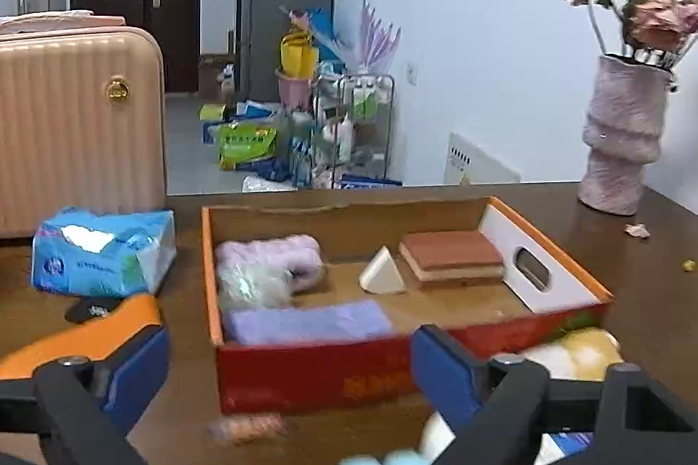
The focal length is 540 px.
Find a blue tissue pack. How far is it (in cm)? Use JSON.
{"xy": [104, 250], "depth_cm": 48.9}
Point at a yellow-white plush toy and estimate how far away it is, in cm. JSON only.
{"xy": [579, 348], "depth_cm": 35.8}
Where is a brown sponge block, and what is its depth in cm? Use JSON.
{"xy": [450, 254], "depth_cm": 54.4}
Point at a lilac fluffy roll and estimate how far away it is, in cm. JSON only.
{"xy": [270, 254], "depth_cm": 51.6}
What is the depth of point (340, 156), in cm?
232.1
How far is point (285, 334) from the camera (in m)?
0.404
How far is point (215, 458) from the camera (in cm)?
33.0
